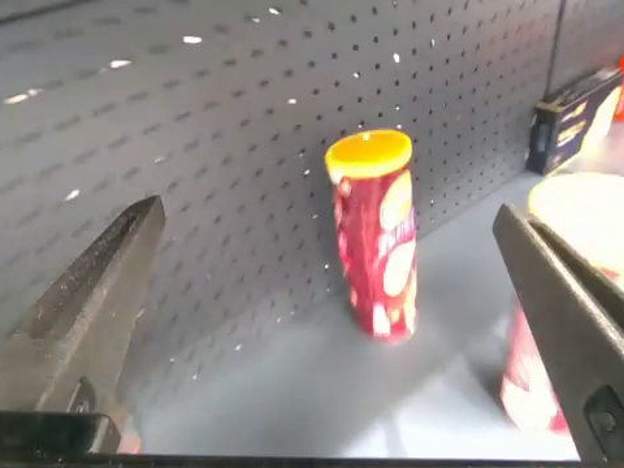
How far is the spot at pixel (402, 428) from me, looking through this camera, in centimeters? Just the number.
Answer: 37.4
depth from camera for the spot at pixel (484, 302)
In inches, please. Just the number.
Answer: 18.9
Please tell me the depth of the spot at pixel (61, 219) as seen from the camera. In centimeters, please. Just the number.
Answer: 29.3
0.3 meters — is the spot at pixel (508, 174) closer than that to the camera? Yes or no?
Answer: No
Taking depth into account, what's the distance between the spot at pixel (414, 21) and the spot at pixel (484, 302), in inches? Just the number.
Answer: 11.9
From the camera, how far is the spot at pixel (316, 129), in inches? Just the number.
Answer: 15.6
